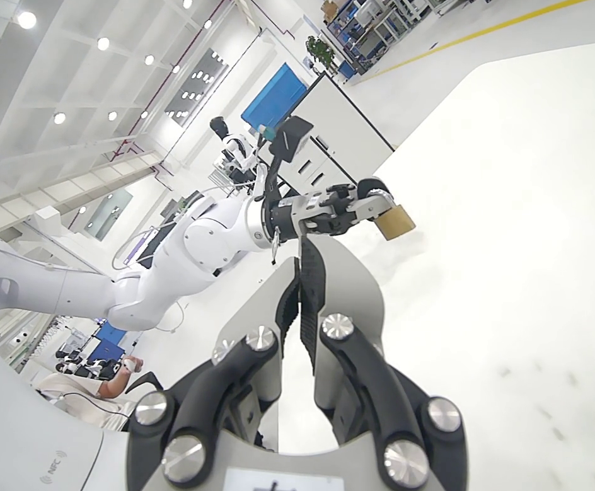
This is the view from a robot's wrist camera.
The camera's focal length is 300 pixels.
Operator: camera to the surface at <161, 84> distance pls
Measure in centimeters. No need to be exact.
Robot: The range from the camera to the surface at <161, 84> is 577 centimeters.
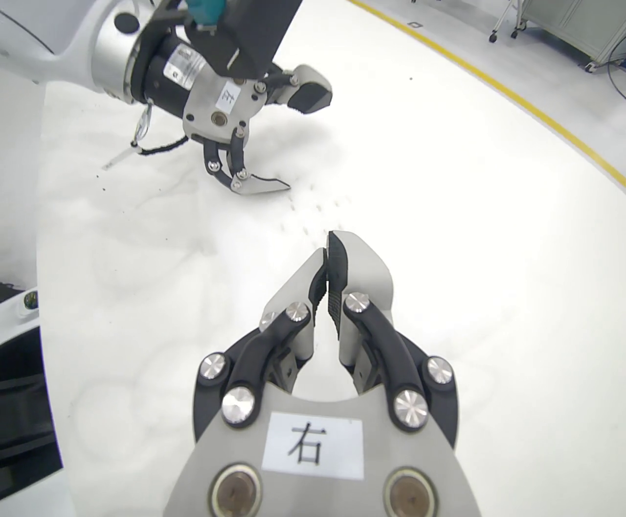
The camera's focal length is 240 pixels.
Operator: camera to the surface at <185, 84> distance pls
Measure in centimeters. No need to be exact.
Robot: The range from the camera to the surface at <185, 84> is 17 centimeters.
